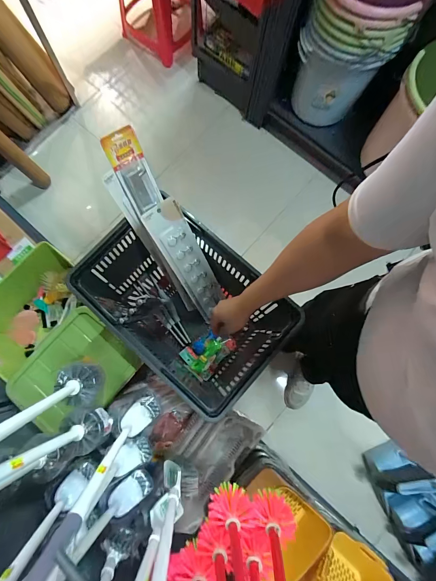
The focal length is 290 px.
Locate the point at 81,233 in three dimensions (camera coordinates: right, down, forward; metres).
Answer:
(-0.833, -0.336, 1.667)

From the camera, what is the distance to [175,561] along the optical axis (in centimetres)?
54.5

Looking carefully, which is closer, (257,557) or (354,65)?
(257,557)

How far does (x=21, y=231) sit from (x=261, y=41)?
134.4cm

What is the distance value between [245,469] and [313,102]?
144.8cm

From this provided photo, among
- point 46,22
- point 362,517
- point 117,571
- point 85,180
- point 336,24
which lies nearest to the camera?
point 117,571

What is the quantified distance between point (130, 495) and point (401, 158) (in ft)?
2.26

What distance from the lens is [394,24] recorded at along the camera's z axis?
102.4cm

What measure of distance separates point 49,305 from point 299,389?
1.12 metres

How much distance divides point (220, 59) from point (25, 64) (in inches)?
37.11

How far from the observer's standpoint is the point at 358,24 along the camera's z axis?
0.99 meters

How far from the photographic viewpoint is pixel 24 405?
0.79 m

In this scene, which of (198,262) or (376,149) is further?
(376,149)

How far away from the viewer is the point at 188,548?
1.866 ft

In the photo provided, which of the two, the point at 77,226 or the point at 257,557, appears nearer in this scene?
the point at 257,557

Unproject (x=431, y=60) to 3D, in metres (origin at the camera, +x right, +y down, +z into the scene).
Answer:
(0.724, -0.787, 1.103)

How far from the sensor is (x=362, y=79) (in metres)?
1.26

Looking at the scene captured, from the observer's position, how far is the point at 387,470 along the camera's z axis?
1.18 metres

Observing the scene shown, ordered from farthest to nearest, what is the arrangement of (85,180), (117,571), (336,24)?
(85,180) > (336,24) > (117,571)

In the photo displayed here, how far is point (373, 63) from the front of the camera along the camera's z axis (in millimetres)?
1138

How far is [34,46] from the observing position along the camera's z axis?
50.82 inches

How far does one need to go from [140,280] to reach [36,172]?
1.03m

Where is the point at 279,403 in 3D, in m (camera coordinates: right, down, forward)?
(0.279, 0.544, 1.369)
